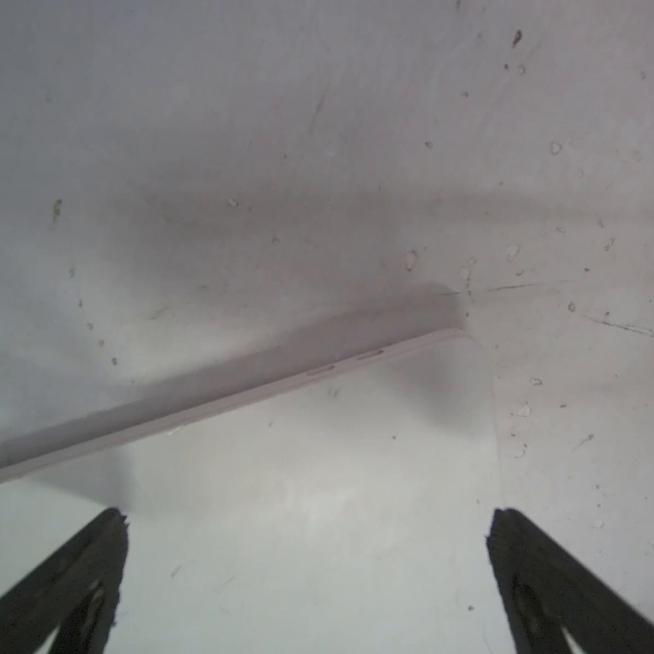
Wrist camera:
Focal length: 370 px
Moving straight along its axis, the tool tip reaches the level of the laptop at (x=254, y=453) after 2.2 centimeters.
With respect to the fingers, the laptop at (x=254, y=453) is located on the left.
